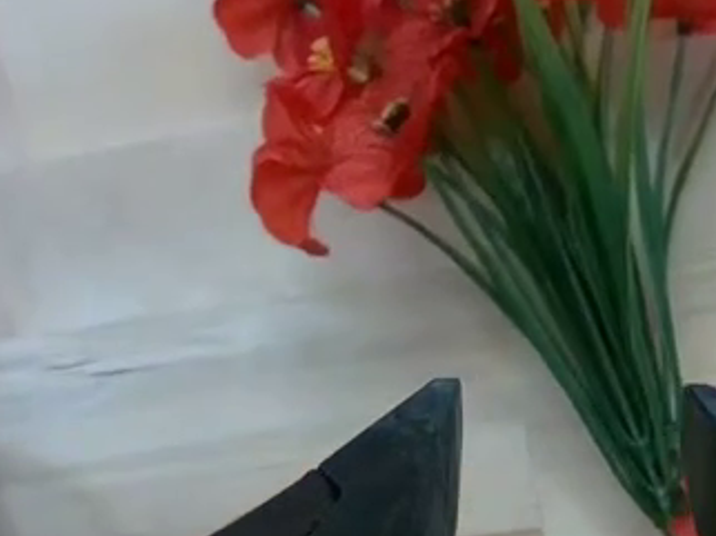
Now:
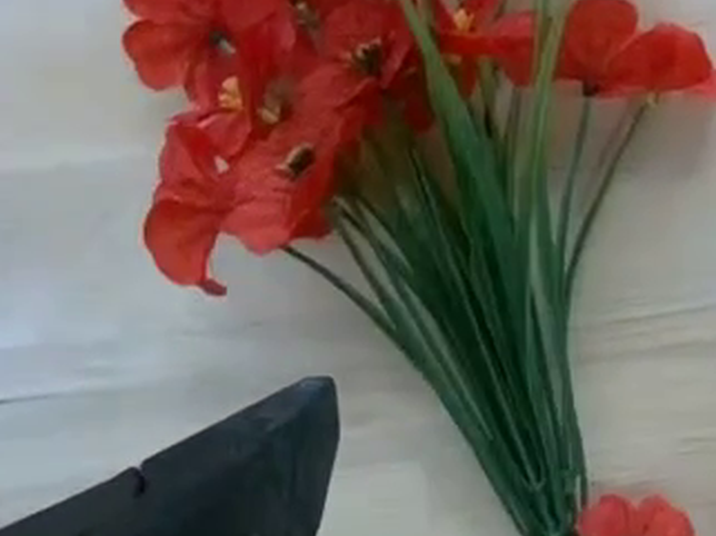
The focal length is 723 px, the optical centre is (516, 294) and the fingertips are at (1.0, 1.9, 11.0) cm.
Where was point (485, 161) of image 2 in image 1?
[582, 112]
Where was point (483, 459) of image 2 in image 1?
[587, 417]
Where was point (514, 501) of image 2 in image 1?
[618, 458]
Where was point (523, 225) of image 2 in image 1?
[621, 177]
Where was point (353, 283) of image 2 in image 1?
[451, 241]
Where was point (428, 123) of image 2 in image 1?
[518, 73]
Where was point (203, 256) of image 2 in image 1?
[305, 216]
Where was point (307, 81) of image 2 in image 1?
[395, 36]
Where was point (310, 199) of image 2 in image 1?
[406, 155]
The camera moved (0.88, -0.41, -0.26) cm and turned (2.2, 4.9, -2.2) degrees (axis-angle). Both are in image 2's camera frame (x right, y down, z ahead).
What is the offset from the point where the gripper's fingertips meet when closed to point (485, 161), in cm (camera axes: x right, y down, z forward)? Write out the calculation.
In image 1: (582, 112)
Lens distortion: small
Corrected for the turn = (582, 112) rotated by (-2.2, -4.9, 2.2) degrees = (526, 143)
Shift in x = 526 - 485 = 41 px
Pixels from centre = 526 - 516 = 10 px
Depth = (focal length · move right - pixels from centre · move ahead) / shift = (723 · 0.88 - 10 · (-0.26)) / 41 = (636.24 - (-2.6)) / 41 = 638.84 / 41 = 15.6 cm
Right of the camera = (x - centre x) · depth / focal length = (485 - 516) · 15.6 / 723 = -0.7 cm
Down from the camera = (y - centre y) · depth / focal length = (161 - 294) · 15.6 / 723 = -2.9 cm
Offset = (right, down, depth) - fingertips = (-0.7, -2.9, 15.6) - (1.0, 1.9, 11.0) = (-1.7, -4.8, 4.6) cm
Between the fingers? no
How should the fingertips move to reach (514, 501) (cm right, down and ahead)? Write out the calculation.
In image 1: (618, 458)
Lens distortion: small
Corrected for the turn = (618, 458) rotated by (-2.2, -4.9, 2.2) degrees = (549, 489)
Shift in x = 549 - 514 = 35 px
Pixels from centre = 549 - 516 = 33 px
Depth = (focal length · move right - pixels from centre · move ahead) / shift = (723 · 0.88 - 33 · (-0.26)) / 35 = (636.24 - (-8.58)) / 35 = 644.82 / 35 = 18.4 cm
Right of the camera = (x - centre x) · depth / focal length = (514 - 516) · 18.4 / 723 = -0.1 cm
Down from the camera = (y - centre y) · depth / focal length = (501 - 294) · 18.4 / 723 = 5.3 cm
Offset = (right, down, depth) - fingertips = (-0.1, 5.3, 18.4) - (1.0, 1.9, 11.0) = (-1.1, 3.4, 7.4) cm
Between the fingers? no
